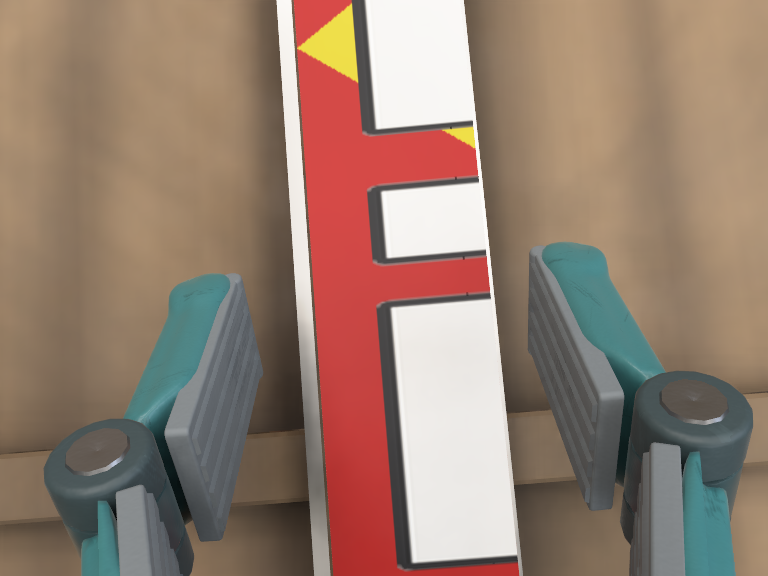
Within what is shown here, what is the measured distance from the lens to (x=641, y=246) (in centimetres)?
18.2

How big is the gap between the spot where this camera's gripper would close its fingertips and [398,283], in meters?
0.028

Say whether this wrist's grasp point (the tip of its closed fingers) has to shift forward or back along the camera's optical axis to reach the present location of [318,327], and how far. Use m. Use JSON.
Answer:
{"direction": "forward", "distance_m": 0.025}

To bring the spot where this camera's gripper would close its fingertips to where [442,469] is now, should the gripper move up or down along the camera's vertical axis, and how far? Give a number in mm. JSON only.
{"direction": "down", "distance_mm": 27}

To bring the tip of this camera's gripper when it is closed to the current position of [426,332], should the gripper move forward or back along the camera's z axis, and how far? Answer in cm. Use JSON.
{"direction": "forward", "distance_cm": 2.3}

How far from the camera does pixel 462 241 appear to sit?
162mm

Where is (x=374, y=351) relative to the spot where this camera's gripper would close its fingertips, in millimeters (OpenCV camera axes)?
(-4, 3, 23)

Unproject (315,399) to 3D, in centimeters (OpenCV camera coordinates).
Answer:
(-1.5, 2.5, 16.3)

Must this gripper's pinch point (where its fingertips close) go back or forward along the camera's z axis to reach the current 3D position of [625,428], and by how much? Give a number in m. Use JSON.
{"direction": "back", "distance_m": 0.024}

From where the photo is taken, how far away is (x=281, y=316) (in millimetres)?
184

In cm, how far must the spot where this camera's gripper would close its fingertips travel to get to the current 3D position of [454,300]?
2.9

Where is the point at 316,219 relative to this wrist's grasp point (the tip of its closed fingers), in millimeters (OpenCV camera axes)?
(-17, -26, 28)

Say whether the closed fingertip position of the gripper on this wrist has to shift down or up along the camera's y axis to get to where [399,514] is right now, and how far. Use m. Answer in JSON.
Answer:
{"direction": "down", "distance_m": 0.037}

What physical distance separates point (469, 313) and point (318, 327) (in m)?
0.033

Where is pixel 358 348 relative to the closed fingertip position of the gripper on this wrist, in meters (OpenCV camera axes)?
(-0.007, 0.002, 0.024)

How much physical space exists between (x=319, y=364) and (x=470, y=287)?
0.121 feet

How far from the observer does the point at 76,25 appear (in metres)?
0.197

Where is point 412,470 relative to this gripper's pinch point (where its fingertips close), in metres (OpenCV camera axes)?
(0.005, 0.028, 0.020)

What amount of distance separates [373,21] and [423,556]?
11.9 cm

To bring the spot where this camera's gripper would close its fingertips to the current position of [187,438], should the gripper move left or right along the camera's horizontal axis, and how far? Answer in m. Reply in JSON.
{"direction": "left", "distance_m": 0.029}
